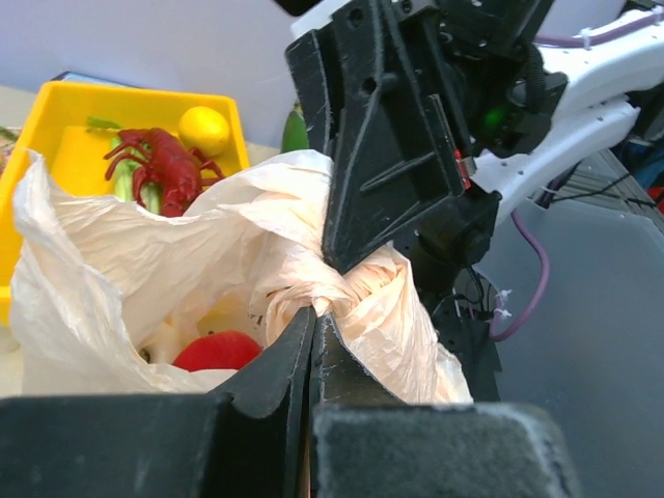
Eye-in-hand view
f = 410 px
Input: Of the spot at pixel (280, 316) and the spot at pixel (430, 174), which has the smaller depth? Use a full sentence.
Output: Between the spot at pixel (280, 316) and the spot at pixel (430, 174), the one that comes first in depth is the spot at pixel (280, 316).
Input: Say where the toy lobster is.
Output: The lobster is in the yellow bin, next to a yellow fruit and on top of something green.
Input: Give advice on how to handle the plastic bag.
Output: Grip the gathered part firmly but lift it gently, as the thin plastic could tear and spill what's inside.
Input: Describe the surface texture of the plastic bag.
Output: Thin, crinkled and wrinkly
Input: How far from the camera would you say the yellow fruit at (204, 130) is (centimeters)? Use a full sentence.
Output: The distance from the camera to the yellow fruit at (204, 130) is 54.7 cm.
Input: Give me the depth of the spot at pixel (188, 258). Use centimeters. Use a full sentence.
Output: The distance between the camera and the spot at pixel (188, 258) comes out to 17.2 cm.
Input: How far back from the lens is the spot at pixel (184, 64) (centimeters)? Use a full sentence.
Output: The distance between the lens and the spot at pixel (184, 64) is 63.3 cm.
